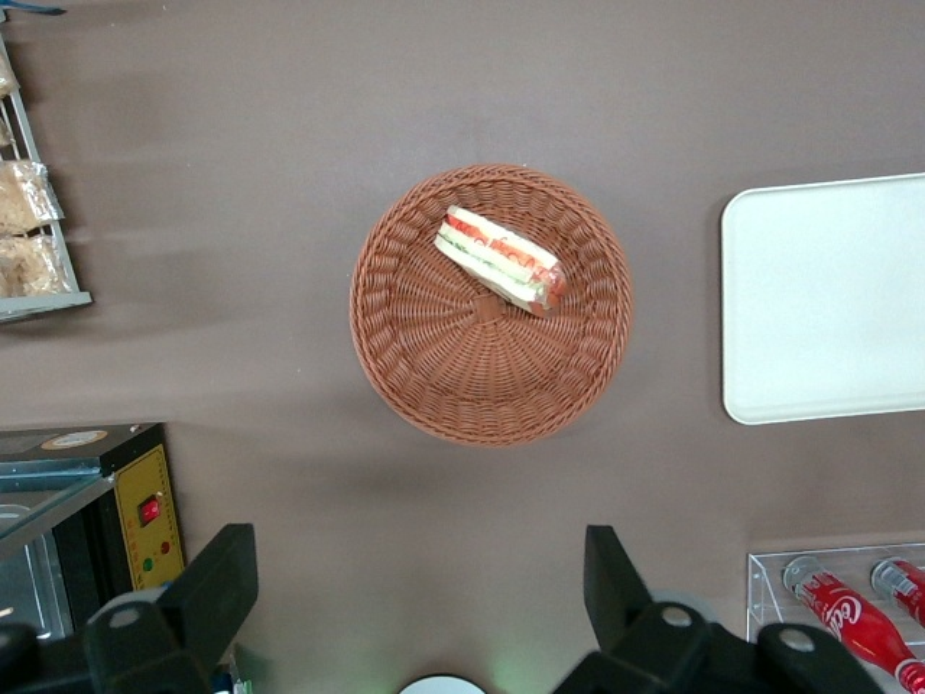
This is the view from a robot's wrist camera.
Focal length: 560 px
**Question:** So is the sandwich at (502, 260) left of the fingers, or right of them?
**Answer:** right

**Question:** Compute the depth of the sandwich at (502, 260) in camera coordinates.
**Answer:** 52.4 centimetres

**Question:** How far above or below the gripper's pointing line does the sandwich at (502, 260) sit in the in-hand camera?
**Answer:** up by 7.8 centimetres

